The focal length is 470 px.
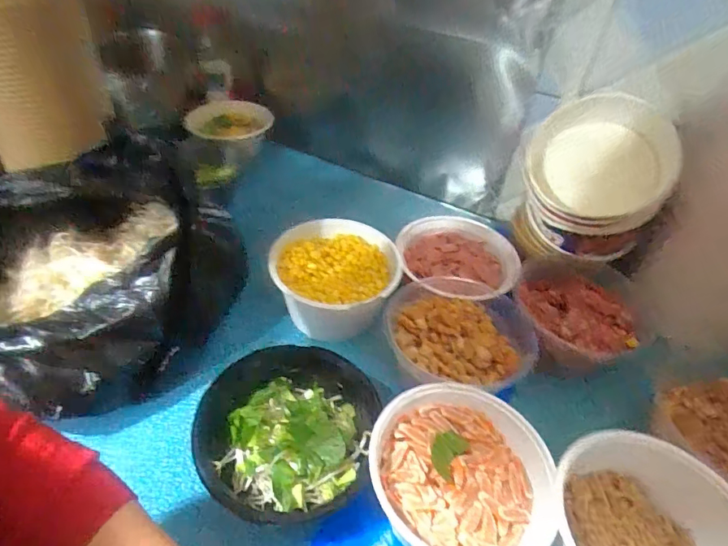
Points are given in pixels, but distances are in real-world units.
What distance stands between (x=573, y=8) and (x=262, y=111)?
559 mm

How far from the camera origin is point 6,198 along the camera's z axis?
1.868ft

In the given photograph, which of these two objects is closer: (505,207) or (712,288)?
(712,288)

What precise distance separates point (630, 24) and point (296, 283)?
1.903ft

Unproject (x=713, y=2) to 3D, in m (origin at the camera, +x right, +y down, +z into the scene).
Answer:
(0.443, -0.345, 0.624)

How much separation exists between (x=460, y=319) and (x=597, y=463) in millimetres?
203

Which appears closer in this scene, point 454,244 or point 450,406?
point 450,406

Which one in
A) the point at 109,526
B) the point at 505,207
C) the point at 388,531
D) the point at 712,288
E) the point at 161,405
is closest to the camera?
the point at 109,526

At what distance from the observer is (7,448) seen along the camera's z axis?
25.7 cm

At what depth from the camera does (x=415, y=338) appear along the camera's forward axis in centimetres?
56.4

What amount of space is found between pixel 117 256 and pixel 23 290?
130mm

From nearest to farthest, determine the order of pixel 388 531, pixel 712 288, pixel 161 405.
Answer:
pixel 388 531 → pixel 161 405 → pixel 712 288

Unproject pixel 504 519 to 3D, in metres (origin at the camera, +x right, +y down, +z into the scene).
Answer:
(0.124, 0.219, 0.424)

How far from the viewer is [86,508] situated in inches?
10.22

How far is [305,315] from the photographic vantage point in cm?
65.0

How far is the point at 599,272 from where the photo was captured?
665mm

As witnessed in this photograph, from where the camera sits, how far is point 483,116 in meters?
0.915

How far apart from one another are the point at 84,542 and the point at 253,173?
2.524 ft

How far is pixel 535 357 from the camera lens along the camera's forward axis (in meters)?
0.548

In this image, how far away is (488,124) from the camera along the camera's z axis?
0.922 m

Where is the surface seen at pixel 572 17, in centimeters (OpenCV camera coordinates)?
(30.6, -37.8, 71.1)

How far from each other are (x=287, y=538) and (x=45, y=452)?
0.881 feet
